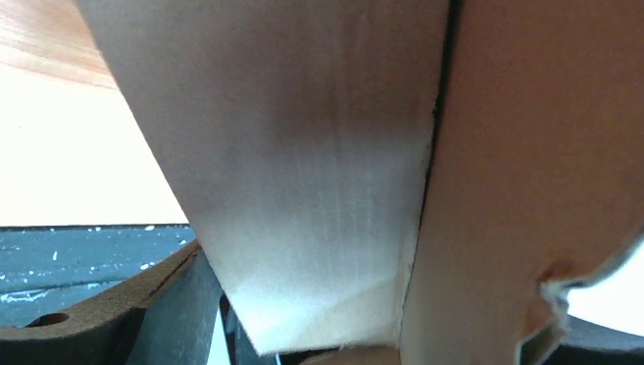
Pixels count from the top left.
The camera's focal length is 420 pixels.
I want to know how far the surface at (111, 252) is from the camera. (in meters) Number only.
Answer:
0.349
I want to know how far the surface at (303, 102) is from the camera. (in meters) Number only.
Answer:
0.068
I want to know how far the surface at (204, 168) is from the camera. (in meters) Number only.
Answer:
0.077
